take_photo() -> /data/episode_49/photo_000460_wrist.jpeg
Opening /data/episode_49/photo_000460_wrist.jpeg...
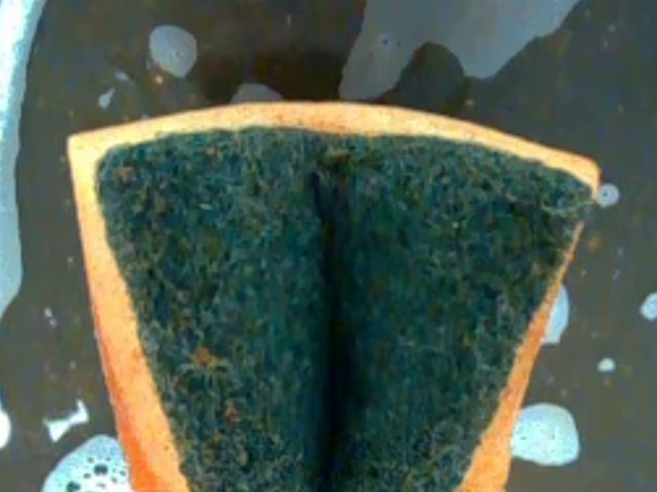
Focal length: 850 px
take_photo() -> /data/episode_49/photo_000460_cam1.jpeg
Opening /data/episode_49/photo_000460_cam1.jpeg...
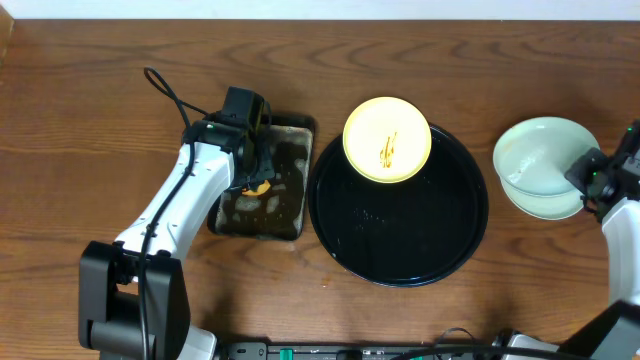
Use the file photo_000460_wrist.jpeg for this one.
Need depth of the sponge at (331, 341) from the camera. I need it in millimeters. The sponge at (331, 341) has a depth from the camera of 88 mm.
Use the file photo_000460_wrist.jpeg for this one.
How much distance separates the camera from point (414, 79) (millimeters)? The scene depth at point (414, 79) is 153 mm.
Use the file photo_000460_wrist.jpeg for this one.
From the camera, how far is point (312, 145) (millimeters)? The camera is separated from point (312, 145) by 88 mm.
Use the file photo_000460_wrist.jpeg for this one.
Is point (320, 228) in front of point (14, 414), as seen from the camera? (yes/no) yes
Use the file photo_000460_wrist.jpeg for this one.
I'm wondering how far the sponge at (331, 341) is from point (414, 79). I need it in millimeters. A straight line from point (414, 79) to the sponge at (331, 341) would be 77 mm long.
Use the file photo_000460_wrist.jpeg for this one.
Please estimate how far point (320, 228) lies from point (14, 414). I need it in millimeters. Point (320, 228) and point (14, 414) sit about 98 mm from each other.
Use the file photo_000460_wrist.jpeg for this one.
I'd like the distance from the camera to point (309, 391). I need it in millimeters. The estimated depth of point (309, 391) from the camera is 85 mm.
